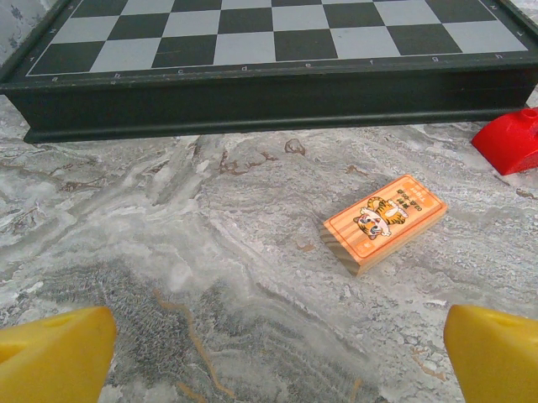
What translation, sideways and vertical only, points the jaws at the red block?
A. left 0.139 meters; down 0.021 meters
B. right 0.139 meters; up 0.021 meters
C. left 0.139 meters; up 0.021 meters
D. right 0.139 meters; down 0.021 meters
B

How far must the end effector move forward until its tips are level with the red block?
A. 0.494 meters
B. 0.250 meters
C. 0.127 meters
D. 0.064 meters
C

